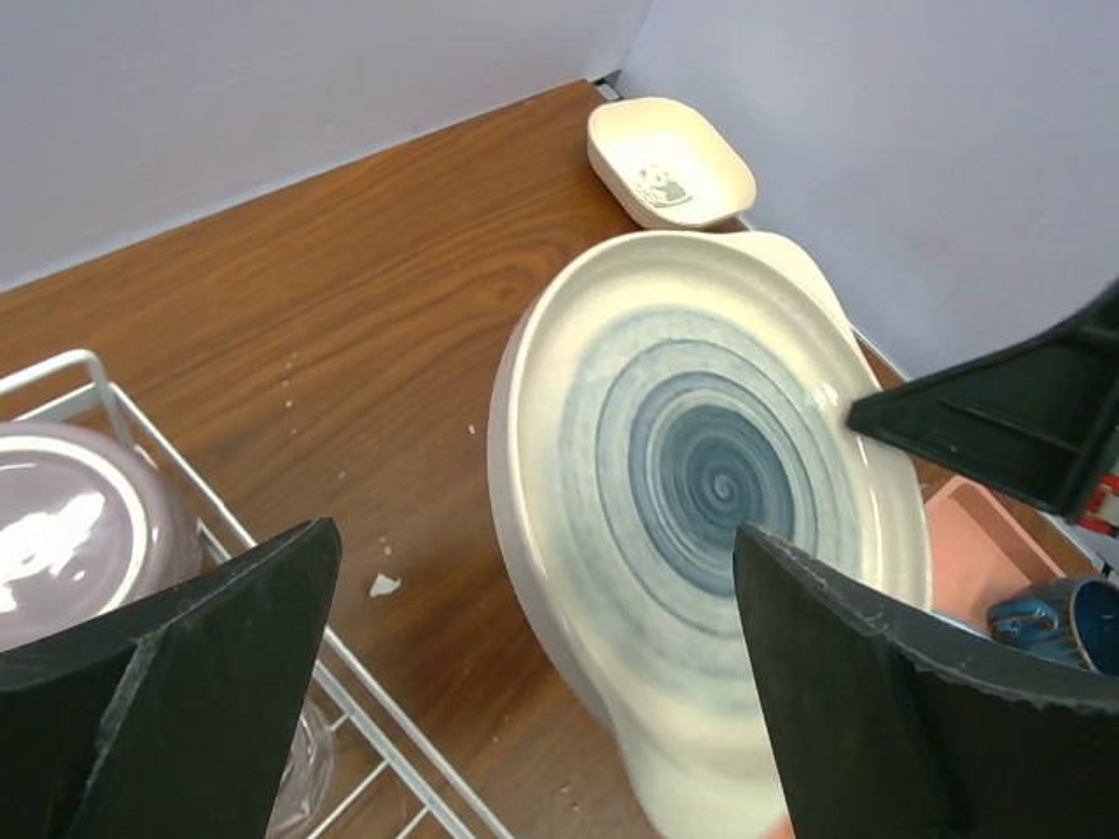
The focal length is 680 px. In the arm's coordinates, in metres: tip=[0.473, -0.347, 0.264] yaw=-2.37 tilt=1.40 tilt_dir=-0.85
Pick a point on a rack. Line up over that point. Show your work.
Rack: pixel (444, 813)
Where the gripper would land: (405, 709)
Gap right in the picture: about 0.016 m
Gap up in the picture: about -0.048 m
Picture right, in the arm's axes = (cos(yaw), sin(yaw)) = (cos(-2.37), sin(-2.37)) = (-0.717, -0.697)
Picture up, in the arm's axes = (-sin(yaw), cos(yaw)) = (0.697, -0.717)
Move = gap right * picture right + gap up * picture up = 0.016 * (-0.717, -0.697) + (-0.048) * (0.697, -0.717) = (-0.045, 0.023) m
Goal = tip + move = (0.473, -0.347) + (-0.045, 0.023) = (0.428, -0.324) m
Distance to move = sqrt((-0.045)^2 + 0.023^2) = 0.051 m
Already lined up (within 0.02 m)? 0.051 >= 0.02, so no
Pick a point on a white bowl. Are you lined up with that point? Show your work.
White bowl: pixel (632, 612)
Where the gripper would land: (405, 709)
Gap right in the picture: about 0.043 m
Gap up in the picture: about 0.001 m
Picture right, in the arm's axes = (cos(yaw), sin(yaw)) = (cos(-2.37), sin(-2.37)) = (-0.717, -0.697)
Picture up, in the arm's axes = (-sin(yaw), cos(yaw)) = (0.697, -0.717)
Move = gap right * picture right + gap up * picture up = 0.043 * (-0.717, -0.697) + 0.001 * (0.697, -0.717) = (-0.030, -0.031) m
Goal = tip + move = (0.473, -0.347) + (-0.030, -0.031) = (0.443, -0.378) m
Distance to move = sqrt((-0.030)^2 + (-0.031)^2) = 0.043 m
Lined up (within 0.02 m)? 0.043 >= 0.02, so no
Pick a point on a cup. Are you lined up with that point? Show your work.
Cup: pixel (1062, 621)
Where the gripper would land: (405, 709)
Gap right in the picture: about 0.397 m
Gap up in the picture: about 0.061 m
Picture right, in the arm's axes = (cos(yaw), sin(yaw)) = (cos(-2.37), sin(-2.37)) = (-0.717, -0.697)
Picture up, in the arm's axes = (-sin(yaw), cos(yaw)) = (0.697, -0.717)
Move = gap right * picture right + gap up * picture up = 0.397 * (-0.717, -0.697) + 0.061 * (0.697, -0.717) = (-0.242, -0.320) m
Goal = tip + move = (0.473, -0.347) + (-0.242, -0.320) = (0.231, -0.667) m
Distance to move = sqrt((-0.242)^2 + (-0.320)^2) = 0.401 m
Lined up (within 0.02 m)? 0.401 >= 0.02, so no
